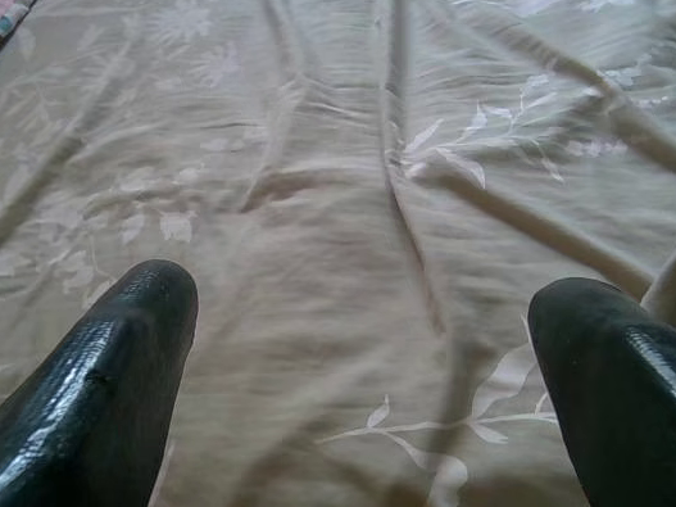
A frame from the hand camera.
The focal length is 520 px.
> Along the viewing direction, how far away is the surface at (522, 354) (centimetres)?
31.0cm.
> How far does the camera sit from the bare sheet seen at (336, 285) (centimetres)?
35.9cm.
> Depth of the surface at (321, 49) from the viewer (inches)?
20.4in.
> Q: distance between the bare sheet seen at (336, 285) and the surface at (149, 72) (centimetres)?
35.1cm.
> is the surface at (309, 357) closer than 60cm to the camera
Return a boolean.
True
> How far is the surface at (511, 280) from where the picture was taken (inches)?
13.3in.
